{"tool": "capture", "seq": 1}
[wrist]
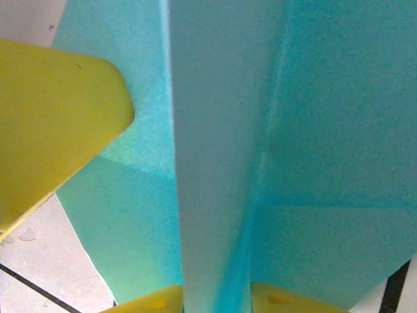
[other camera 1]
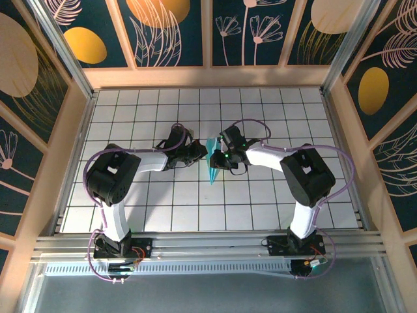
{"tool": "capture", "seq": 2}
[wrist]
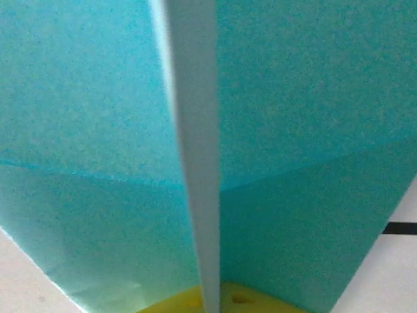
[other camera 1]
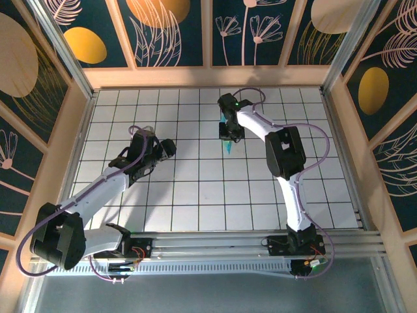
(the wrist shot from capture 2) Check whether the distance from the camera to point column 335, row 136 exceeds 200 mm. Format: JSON {"value": false}
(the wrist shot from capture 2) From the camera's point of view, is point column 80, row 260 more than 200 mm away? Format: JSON {"value": false}
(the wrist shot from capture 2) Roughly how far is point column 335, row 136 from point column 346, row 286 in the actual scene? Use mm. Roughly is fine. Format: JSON {"value_mm": 50}
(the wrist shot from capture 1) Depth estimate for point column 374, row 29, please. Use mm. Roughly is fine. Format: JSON {"value_mm": 82}
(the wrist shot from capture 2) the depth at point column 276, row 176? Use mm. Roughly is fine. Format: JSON {"value_mm": 88}
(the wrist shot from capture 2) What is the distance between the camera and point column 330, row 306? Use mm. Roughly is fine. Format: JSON {"value_mm": 102}
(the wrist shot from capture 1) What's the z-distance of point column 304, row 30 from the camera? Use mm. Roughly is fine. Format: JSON {"value_mm": 89}
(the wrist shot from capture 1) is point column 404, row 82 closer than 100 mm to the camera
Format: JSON {"value": true}
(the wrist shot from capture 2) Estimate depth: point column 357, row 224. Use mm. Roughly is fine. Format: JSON {"value_mm": 95}
